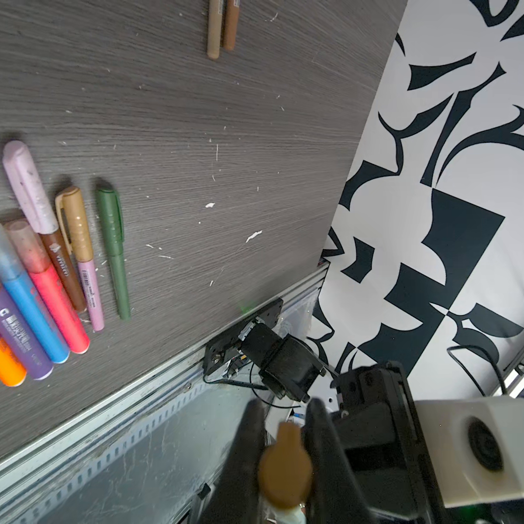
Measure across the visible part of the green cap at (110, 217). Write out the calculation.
Actual span ≈ 5.7 cm
Edge pixels: (106, 188), (117, 255)
Apparent span = √((117 − 106)² + (255 − 188)²) = 68 px
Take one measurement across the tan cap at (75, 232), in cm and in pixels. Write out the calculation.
Actual span ≈ 5.6 cm
Edge pixels: (66, 189), (82, 261)
Apparent span = √((82 − 66)² + (261 − 189)²) = 74 px
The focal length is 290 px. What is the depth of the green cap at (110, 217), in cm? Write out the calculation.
Distance = focal length × actual span ÷ apparent span = 290 × 5.7 ÷ 68 = 24.3 cm
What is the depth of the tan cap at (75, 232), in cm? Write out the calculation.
Distance = focal length × actual span ÷ apparent span = 290 × 5.6 ÷ 74 = 21.9 cm
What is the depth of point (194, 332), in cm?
42.6
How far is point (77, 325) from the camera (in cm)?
25.7
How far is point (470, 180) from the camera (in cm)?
56.0
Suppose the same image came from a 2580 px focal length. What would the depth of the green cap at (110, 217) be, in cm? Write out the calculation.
Distance = focal length × actual span ÷ apparent span = 2580 × 5.7 ÷ 68 = 216.3 cm
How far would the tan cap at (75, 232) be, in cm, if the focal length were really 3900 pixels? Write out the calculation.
Distance = focal length × actual span ÷ apparent span = 3900 × 5.6 ÷ 74 = 295.1 cm
